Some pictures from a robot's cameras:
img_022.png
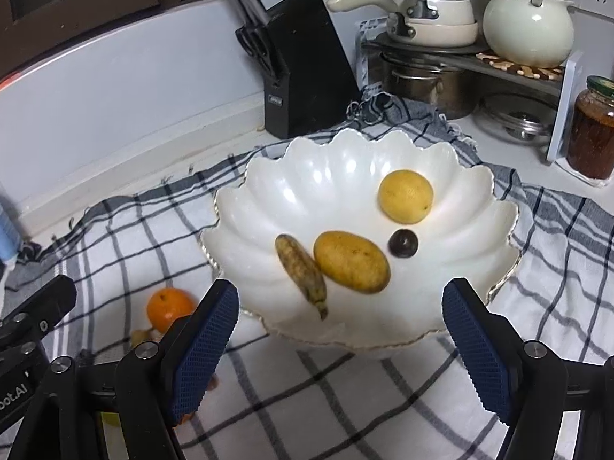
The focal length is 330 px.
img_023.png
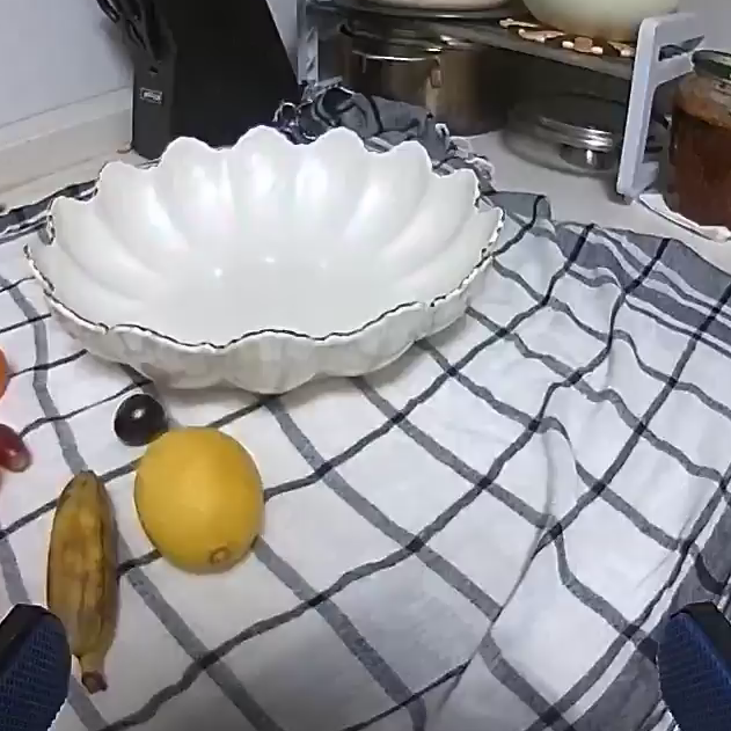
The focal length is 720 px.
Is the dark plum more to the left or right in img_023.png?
Left

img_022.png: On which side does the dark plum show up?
Right

